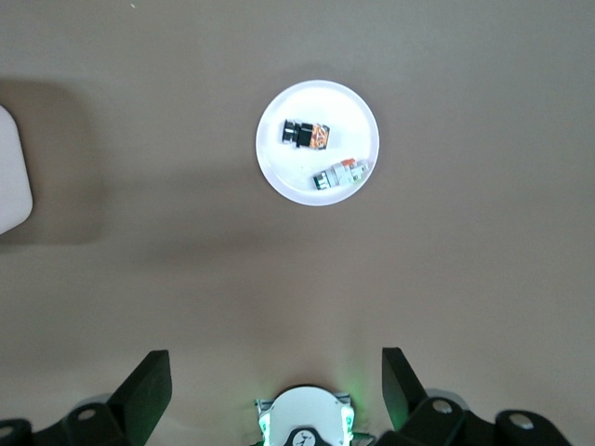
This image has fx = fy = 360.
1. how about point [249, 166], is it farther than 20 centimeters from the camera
Yes
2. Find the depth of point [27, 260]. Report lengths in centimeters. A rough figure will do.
61 centimeters
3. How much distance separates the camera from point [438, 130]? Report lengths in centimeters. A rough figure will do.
55 centimeters
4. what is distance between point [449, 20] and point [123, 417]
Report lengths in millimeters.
588 millimeters
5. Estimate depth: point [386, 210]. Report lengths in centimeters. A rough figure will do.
59 centimeters
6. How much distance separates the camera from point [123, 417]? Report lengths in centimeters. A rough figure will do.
11 centimeters
